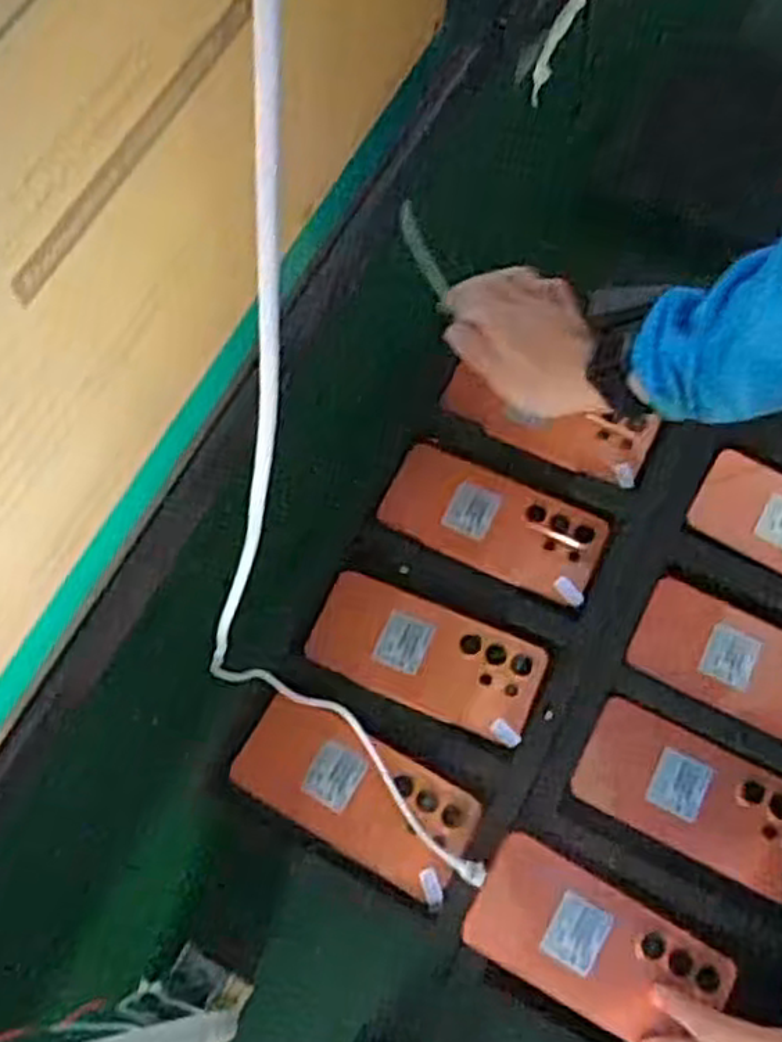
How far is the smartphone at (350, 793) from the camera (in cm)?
66.5
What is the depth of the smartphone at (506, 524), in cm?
73.8
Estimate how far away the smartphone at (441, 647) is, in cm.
69.8
